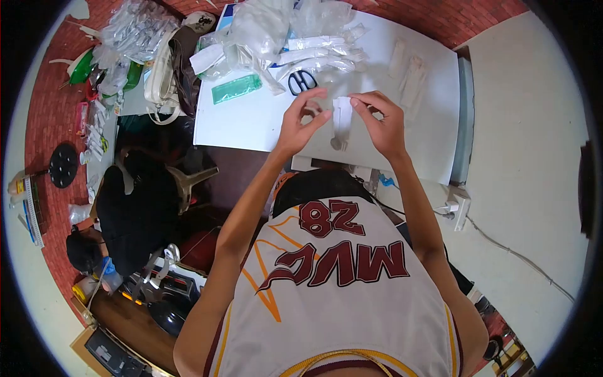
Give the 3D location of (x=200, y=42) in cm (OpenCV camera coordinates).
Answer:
(-32.6, -48.4, 43.7)

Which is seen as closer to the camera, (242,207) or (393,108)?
(393,108)

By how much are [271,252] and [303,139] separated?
21.2 centimetres

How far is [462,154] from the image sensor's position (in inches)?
21.63

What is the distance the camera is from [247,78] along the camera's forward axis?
51.5 centimetres

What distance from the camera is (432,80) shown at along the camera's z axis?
1.632 ft

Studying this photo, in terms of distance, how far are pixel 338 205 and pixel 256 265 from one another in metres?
0.203

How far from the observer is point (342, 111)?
0.352m

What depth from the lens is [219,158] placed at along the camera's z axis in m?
1.403

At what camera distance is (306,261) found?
26.0 cm

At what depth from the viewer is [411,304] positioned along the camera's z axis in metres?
0.156

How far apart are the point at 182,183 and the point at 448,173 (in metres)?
1.350

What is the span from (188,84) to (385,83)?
2.222ft

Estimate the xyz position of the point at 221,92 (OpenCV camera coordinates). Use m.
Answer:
(-0.249, -0.309, 0.527)

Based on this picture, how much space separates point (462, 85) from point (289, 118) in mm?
738

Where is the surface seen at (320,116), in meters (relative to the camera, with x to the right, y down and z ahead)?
(0.039, -0.134, 0.340)

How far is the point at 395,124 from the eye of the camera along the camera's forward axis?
28.4 centimetres

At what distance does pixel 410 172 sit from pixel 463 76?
64.1cm

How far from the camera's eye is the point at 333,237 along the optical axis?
303 millimetres
